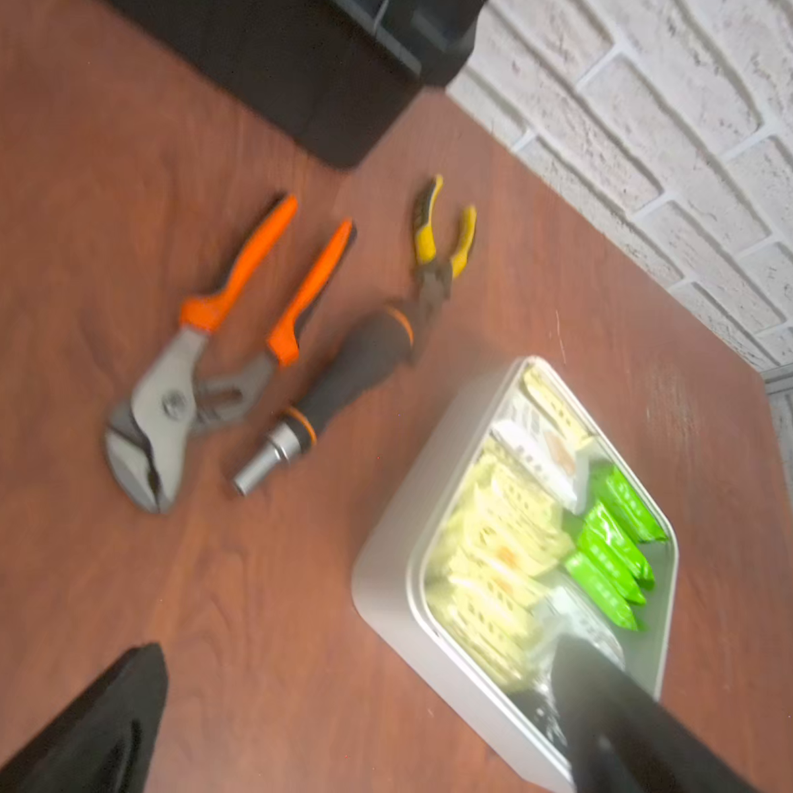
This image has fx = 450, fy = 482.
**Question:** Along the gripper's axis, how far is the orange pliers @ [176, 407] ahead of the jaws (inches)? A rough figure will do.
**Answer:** 5

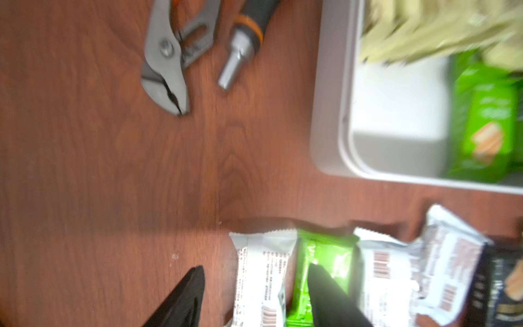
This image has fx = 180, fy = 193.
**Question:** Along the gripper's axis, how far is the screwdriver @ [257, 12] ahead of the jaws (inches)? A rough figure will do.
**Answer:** 4

